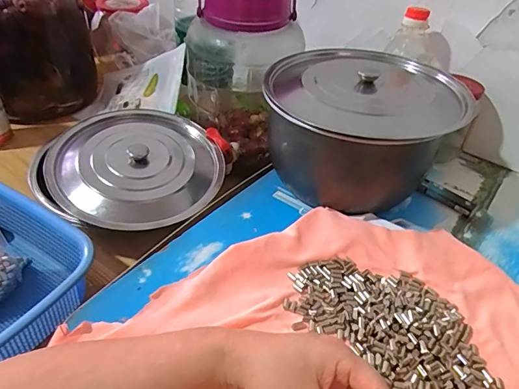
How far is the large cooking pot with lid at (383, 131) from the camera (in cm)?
52.0
